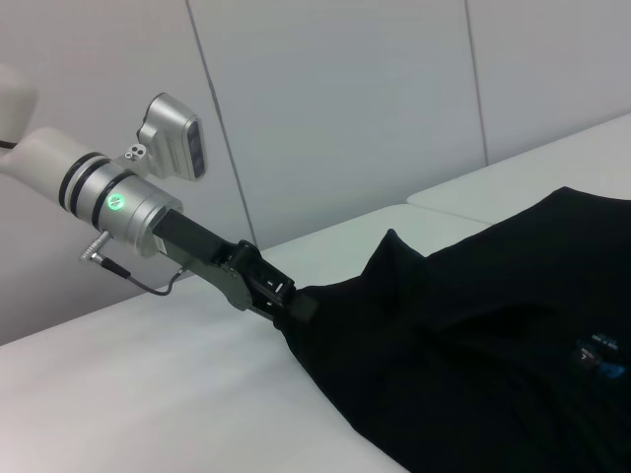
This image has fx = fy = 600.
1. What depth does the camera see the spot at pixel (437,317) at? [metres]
~0.505 metres.
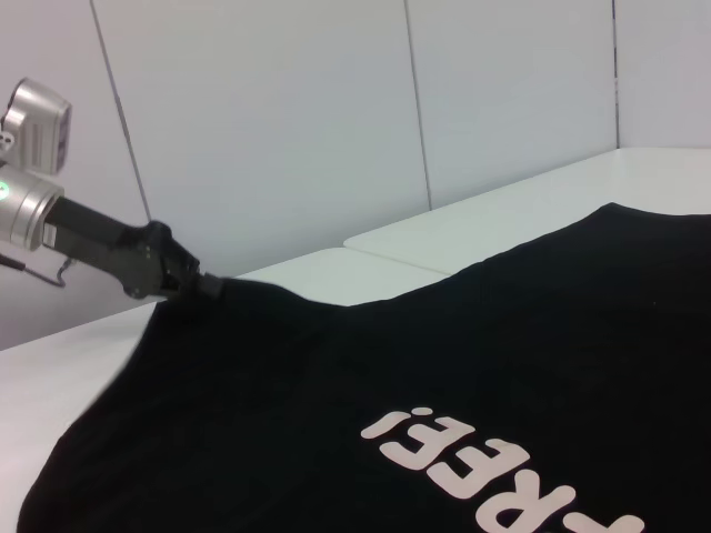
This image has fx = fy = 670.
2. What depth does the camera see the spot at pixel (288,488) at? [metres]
~0.381 metres.
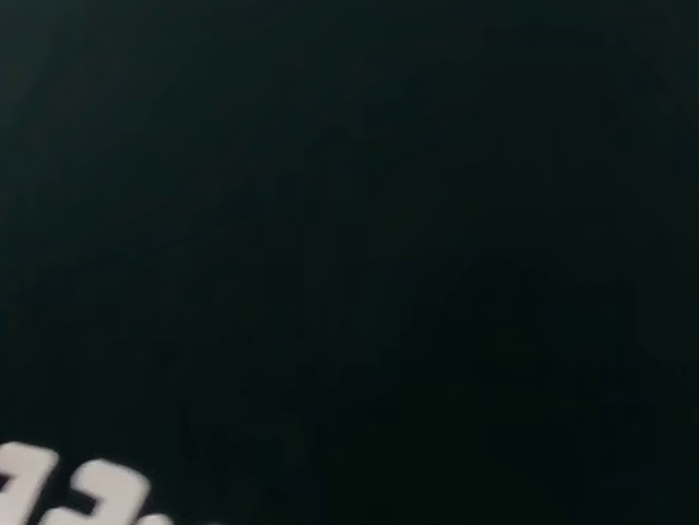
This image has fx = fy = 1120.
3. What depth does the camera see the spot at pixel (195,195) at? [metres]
~0.444 metres.
